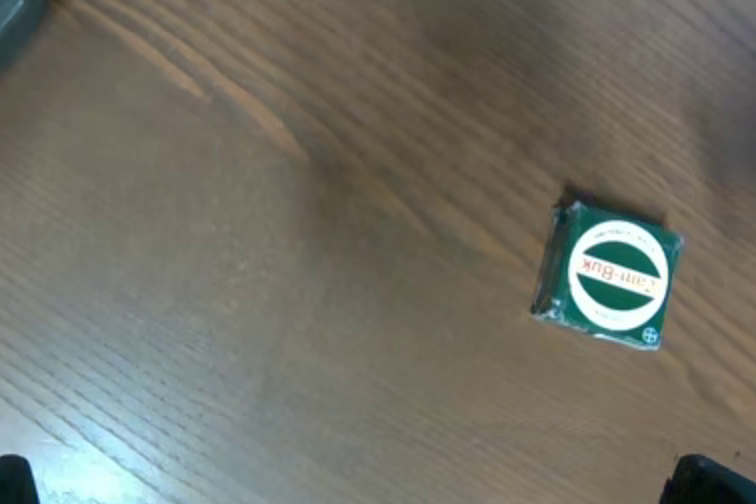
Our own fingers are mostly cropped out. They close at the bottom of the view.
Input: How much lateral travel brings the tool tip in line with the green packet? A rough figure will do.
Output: right: 135 mm
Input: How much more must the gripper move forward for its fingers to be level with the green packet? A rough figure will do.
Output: 227 mm
